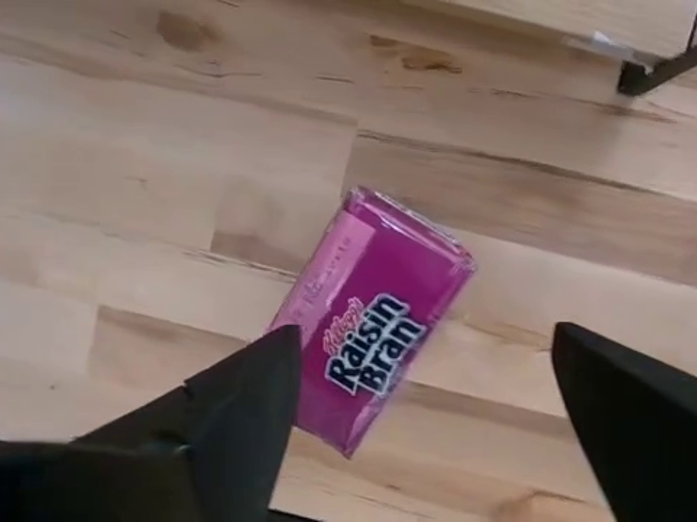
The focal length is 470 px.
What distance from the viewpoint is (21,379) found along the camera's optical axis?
0.290m

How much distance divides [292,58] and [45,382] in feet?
0.769

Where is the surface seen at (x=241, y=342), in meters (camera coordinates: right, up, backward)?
(-0.060, -0.047, -0.274)

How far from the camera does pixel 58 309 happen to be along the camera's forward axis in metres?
0.283

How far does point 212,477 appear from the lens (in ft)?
0.213

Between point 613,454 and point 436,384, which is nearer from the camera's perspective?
point 613,454

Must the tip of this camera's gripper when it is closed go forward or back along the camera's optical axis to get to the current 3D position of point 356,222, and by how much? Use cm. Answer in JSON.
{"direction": "forward", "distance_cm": 2.7}

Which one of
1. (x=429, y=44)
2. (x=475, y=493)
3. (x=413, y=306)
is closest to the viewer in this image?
(x=413, y=306)

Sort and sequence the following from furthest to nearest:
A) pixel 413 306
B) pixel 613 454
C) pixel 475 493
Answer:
pixel 475 493, pixel 413 306, pixel 613 454

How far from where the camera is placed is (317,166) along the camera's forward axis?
26.0cm

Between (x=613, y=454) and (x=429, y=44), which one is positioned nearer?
(x=613, y=454)

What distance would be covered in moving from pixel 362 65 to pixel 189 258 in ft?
0.468

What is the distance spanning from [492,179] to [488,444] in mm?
153

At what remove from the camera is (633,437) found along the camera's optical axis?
7.3 centimetres

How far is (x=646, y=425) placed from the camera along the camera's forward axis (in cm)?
6.9

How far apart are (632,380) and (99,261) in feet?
0.912

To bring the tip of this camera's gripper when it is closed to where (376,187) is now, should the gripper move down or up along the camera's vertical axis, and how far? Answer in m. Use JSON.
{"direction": "up", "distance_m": 0.059}

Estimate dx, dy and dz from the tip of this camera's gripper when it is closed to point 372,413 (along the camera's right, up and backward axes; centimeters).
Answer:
(-1.2, -2.6, -3.1)

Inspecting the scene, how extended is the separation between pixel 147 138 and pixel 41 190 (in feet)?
0.224

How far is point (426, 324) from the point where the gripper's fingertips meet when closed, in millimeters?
27

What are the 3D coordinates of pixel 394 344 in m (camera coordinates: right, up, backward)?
(0.013, -0.024, -0.135)

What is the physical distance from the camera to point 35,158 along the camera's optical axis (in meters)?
0.275

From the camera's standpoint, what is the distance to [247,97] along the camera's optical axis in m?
0.260

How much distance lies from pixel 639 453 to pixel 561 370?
0.028 m

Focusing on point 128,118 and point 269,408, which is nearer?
point 269,408

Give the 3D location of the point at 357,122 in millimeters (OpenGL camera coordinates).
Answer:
(6, 75, -255)

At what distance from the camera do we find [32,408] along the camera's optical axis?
0.291m
